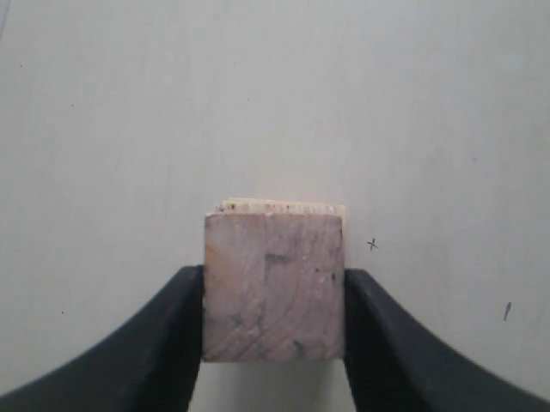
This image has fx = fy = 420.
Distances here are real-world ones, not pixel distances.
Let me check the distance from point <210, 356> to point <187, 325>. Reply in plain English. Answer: Estimated: 25 millimeters.
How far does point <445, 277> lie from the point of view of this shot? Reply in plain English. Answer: Point <445, 277> sits about 322 millimeters away.
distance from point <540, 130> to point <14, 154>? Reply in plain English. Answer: Roughly 455 millimeters.
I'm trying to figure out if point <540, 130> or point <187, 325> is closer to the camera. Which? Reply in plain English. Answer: Should be point <187, 325>.
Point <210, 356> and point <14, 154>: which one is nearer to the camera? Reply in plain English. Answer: point <210, 356>
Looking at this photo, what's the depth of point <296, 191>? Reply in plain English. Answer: About 351 millimeters.
